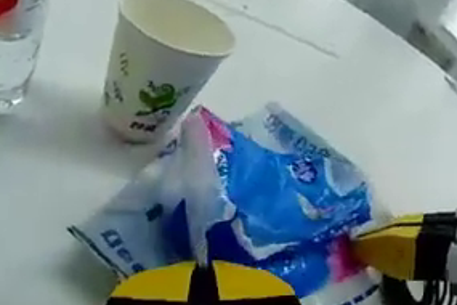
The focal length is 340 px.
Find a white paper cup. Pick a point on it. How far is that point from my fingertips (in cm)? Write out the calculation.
Where the fingertips would meet: pixel (197, 245), depth ≈ 12.4 cm
White paper cup: pixel (157, 60), depth ≈ 17.2 cm
Ahead = object depth - fingertip depth = 17.2 - 12.4 = 4.8 cm
Right of the fingertips ≈ -2.1 cm
Down from the fingertips ≈ -7.8 cm
Total distance = √(ahead² + right² + down²) = √(4.8² + (-2.1)² + (-7.8)²) = 9.4 cm
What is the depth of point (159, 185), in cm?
18.5
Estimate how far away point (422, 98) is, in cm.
72.3
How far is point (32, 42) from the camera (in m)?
0.165
